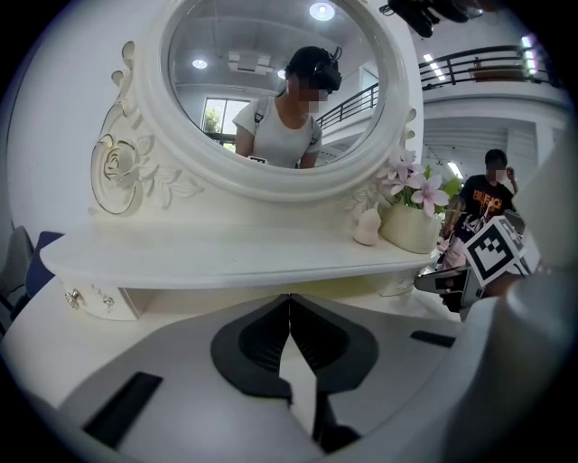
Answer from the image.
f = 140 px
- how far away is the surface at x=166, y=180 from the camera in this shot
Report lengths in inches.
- 5.9 in
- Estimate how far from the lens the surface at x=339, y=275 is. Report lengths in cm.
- 13.5 cm
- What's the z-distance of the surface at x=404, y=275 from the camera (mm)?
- 195 mm
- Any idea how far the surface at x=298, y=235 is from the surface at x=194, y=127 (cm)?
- 21.0 cm
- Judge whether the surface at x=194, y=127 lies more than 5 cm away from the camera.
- Yep
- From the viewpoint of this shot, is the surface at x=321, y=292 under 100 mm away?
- Nope
